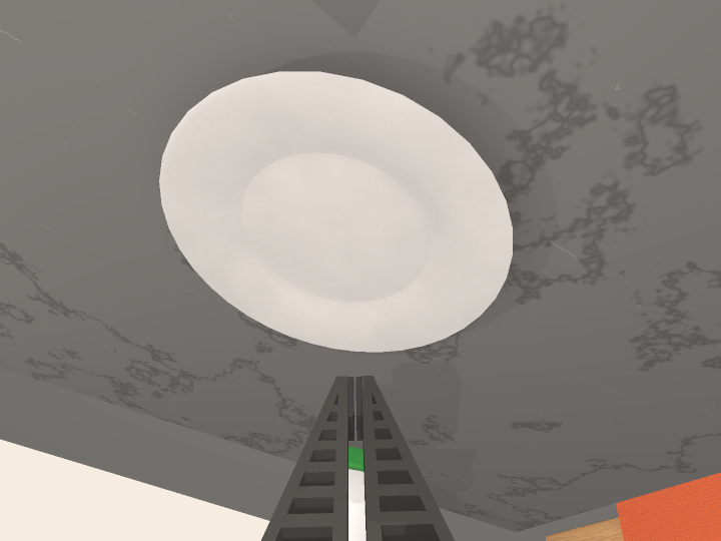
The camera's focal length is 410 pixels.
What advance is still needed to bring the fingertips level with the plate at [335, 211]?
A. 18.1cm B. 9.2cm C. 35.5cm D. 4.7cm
B
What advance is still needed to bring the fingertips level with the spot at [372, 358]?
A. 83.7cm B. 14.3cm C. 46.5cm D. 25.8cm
B
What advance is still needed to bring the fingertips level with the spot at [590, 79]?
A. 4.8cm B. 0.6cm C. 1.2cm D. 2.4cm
A
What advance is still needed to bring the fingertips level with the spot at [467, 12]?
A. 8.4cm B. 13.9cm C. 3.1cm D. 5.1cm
D
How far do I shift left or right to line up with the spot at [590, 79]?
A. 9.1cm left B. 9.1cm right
B
